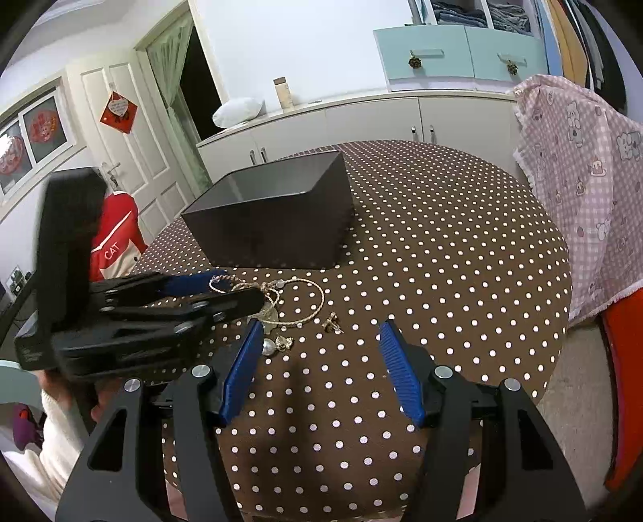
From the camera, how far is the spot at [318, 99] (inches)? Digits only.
48.5

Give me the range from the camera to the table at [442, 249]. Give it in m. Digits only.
0.178

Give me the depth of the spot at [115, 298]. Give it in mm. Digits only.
130

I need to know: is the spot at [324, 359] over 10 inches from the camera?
Nope.

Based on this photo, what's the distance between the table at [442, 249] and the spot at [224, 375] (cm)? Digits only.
17.2

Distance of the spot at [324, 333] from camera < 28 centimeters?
Yep.

